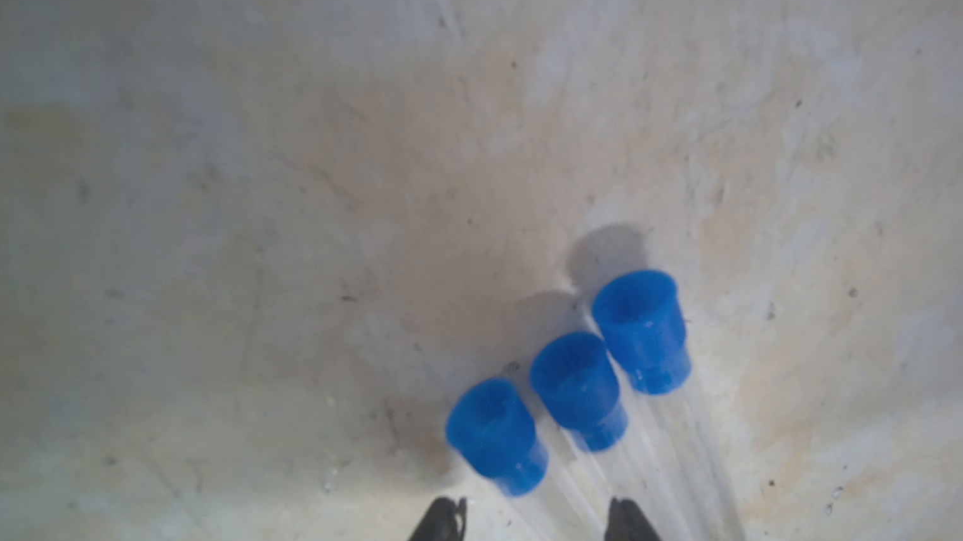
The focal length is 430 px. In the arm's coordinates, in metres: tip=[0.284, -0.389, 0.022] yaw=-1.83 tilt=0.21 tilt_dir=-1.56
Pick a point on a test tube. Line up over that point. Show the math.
Test tube: pixel (635, 311)
Spot straight below the gripper: (513, 483)
Gap right in the picture ≈ 0.020 m
Gap up in the picture ≈ 0.048 m
Picture right, in the arm's axes = (cos(yaw), sin(yaw)) = (cos(-1.83), sin(-1.83)) = (-0.256, -0.967)
Picture up, in the arm's axes = (-sin(yaw), cos(yaw)) = (0.967, -0.256)
Move = gap right × picture right + gap up × picture up = 0.020 × (-0.256, -0.967) + 0.048 × (0.967, -0.256) = (0.041, -0.032) m
Goal = tip + move = (0.284, -0.389) + (0.041, -0.032) = (0.325, -0.421) m
Length of the move = √(0.041² + (-0.032)²) = 0.052 m
Lined up before the move (within 0.02 m)? 0.052 ≥ 0.02, so no
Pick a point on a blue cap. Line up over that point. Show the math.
Blue cap: pixel (491, 427)
Spot straight below the gripper: (513, 483)
Gap right in the picture ≈ -0.006 m
Gap up in the picture ≈ 0.027 m
Picture right, in the arm's axes = (cos(yaw), sin(yaw)) = (cos(-1.83), sin(-1.83)) = (-0.256, -0.967)
Picture up, in the arm's axes = (-sin(yaw), cos(yaw)) = (0.967, -0.256)
Move = gap right × picture right + gap up × picture up = -0.006 × (-0.256, -0.967) + 0.027 × (0.967, -0.256) = (0.028, -0.001) m
Goal = tip + move = (0.284, -0.389) + (0.028, -0.001) = (0.312, -0.390) m
Length of the move = √(0.028² + (-0.001)²) = 0.028 m
Lined up before the move (within 0.02 m)? 0.028 ≥ 0.02, so no
